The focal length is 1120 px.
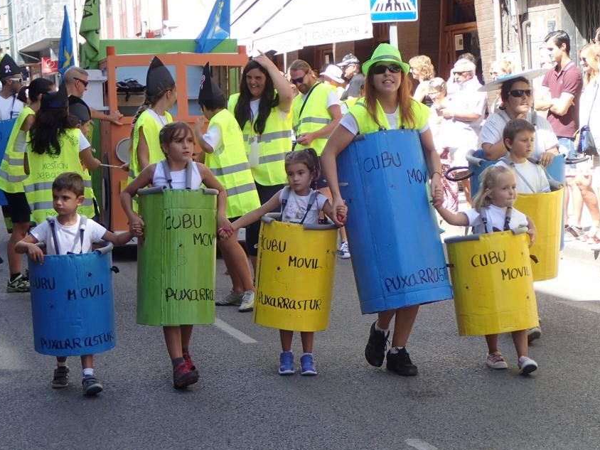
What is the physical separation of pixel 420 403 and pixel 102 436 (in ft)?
5.27

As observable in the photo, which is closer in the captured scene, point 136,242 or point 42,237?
point 42,237

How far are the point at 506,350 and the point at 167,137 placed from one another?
2.45m

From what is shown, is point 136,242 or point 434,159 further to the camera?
point 136,242

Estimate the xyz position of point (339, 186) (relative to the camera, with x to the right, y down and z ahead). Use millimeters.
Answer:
(221, -215, 6255)

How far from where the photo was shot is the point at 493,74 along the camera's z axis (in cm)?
1257

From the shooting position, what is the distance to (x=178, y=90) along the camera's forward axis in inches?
449

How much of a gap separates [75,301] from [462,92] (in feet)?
25.1

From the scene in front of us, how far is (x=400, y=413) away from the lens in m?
5.54

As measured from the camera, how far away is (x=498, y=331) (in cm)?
608

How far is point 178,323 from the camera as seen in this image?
6.13 meters

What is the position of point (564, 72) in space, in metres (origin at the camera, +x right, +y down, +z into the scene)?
(2.80, -1.61, 11.81)

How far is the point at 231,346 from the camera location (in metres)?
7.30

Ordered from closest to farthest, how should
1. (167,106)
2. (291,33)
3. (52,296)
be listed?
(52,296)
(167,106)
(291,33)

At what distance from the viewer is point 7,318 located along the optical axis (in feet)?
28.2

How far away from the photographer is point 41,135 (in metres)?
8.54

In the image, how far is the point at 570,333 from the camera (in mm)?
7317

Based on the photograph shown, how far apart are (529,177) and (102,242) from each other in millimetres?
2648

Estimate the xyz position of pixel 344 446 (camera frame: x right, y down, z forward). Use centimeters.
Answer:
(20, 99, 503)

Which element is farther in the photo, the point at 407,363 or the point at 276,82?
the point at 276,82

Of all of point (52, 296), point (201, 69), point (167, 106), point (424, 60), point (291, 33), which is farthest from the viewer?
point (291, 33)

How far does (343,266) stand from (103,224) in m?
2.78

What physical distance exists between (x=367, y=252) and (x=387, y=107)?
0.84 metres
